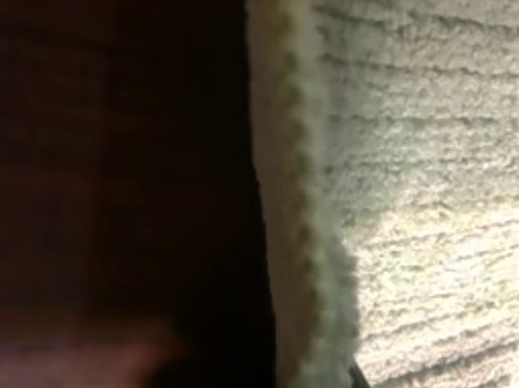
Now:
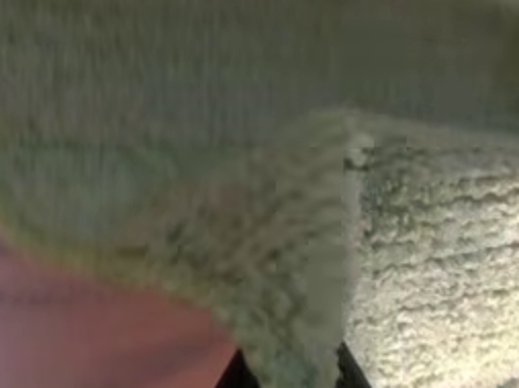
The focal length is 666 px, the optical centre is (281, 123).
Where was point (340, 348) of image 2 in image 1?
on the gripper
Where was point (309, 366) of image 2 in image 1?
on the gripper
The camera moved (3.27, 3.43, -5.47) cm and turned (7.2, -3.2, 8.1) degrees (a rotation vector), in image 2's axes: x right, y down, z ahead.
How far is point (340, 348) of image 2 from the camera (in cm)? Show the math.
Same point in image 1: it moves with the camera, so can't triangulate
Depth ≈ 8.4 cm
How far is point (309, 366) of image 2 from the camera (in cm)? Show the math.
Same point in image 1: it moves with the camera, so can't triangulate
Depth ≈ 7.6 cm
